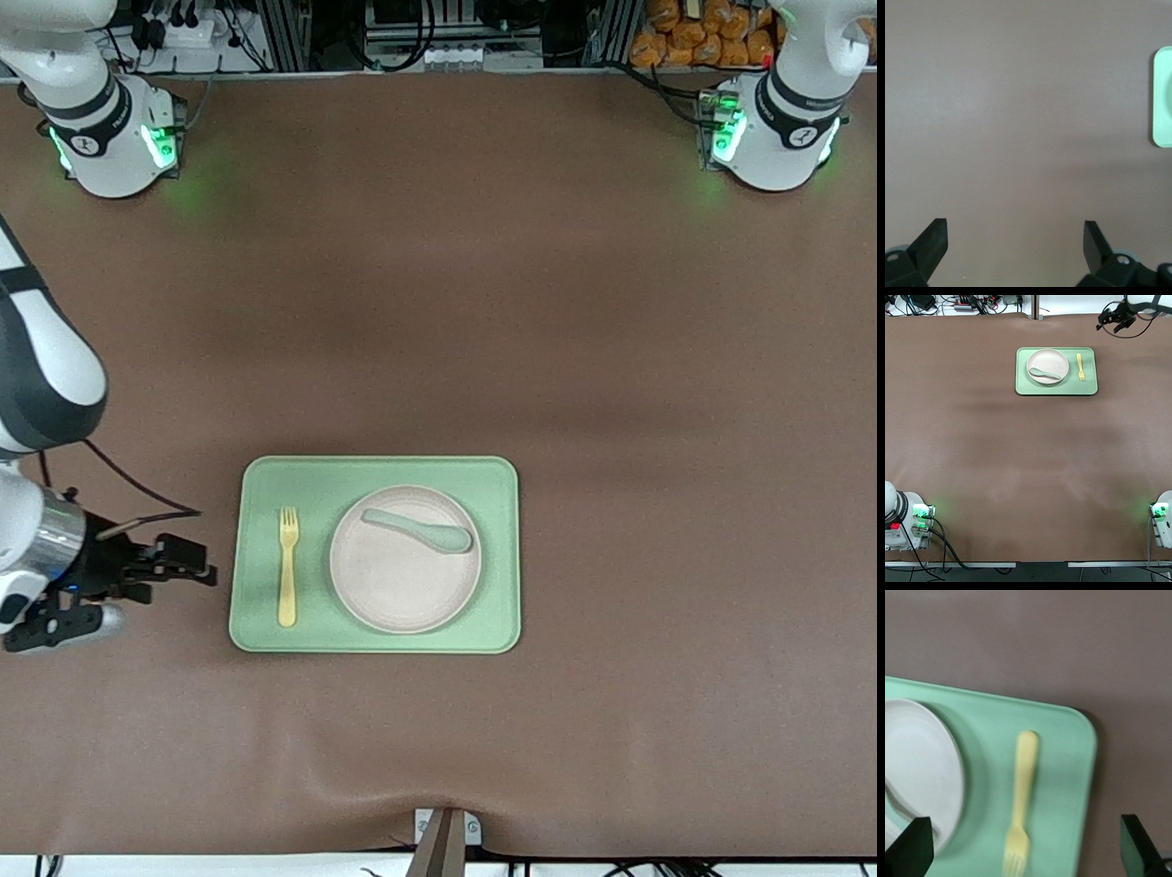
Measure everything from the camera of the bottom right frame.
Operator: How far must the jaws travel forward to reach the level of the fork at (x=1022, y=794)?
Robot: roughly 17.7 cm
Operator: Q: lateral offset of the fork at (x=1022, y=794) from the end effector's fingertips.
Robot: left 1.5 cm
